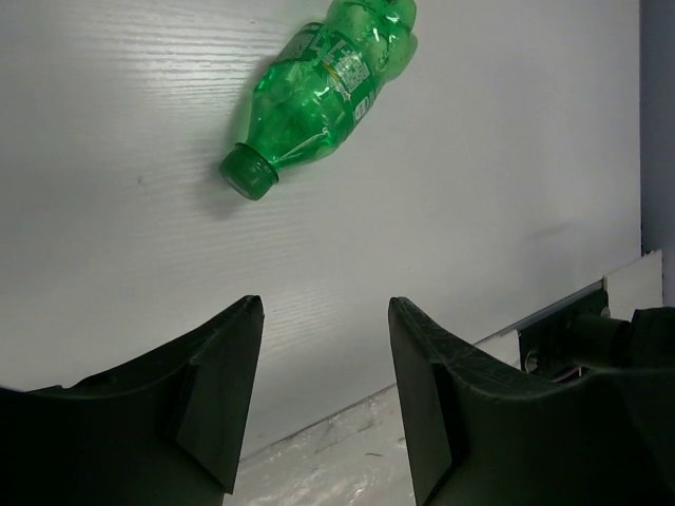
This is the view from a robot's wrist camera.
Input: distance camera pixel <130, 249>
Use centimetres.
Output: ~22.9 centimetres.
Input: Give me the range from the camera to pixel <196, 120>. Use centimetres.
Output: ~24.4 centimetres.
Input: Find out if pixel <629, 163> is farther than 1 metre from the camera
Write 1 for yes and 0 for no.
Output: 0
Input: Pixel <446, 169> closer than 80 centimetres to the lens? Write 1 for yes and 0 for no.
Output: 1
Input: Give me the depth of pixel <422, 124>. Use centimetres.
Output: ~34.7 centimetres.
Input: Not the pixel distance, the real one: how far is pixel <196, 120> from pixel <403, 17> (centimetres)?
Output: ~14.4 centimetres.
